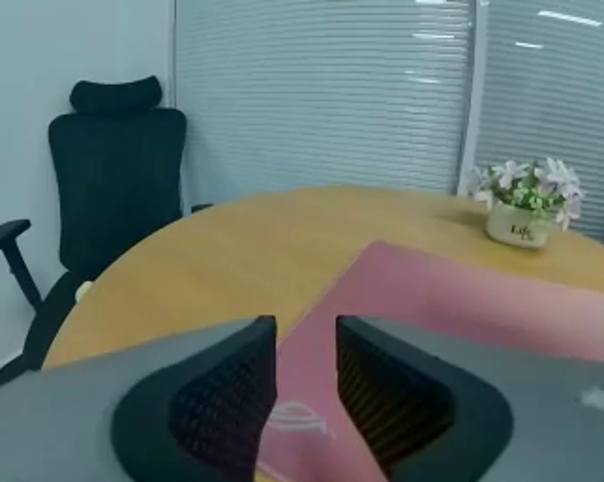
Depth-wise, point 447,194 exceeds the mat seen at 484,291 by 43.6 cm.
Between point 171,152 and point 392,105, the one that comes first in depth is point 392,105.
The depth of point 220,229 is 54.5 cm.
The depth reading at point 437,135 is 76.7 cm.
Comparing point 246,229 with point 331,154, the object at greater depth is point 331,154.
